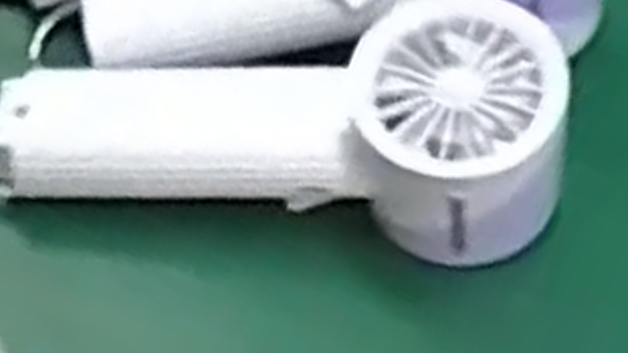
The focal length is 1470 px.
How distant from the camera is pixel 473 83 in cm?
43.0

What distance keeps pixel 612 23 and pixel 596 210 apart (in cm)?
7.5

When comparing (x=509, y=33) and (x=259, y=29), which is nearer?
(x=509, y=33)

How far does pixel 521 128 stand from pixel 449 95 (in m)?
0.024

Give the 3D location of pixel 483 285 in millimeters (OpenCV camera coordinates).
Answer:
(67, 43, 582)

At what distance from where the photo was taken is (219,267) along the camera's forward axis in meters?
0.549

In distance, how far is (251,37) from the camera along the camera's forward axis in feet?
1.574

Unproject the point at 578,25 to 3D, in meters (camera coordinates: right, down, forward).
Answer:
(0.093, -0.053, 0.510)

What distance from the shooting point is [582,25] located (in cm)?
51.0

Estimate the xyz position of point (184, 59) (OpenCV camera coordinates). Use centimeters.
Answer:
(-4.2, -3.8, 48.1)

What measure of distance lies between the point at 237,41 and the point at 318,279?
0.121 metres

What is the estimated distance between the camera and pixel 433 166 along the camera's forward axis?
416mm

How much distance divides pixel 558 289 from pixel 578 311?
12mm

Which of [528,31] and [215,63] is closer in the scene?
[528,31]

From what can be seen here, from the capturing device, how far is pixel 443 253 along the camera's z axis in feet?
1.481

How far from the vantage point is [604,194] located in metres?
0.580

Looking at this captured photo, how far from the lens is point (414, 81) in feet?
1.424

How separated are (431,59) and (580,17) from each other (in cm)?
9.5

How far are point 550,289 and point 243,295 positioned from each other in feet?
0.397

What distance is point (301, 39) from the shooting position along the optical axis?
0.479 metres
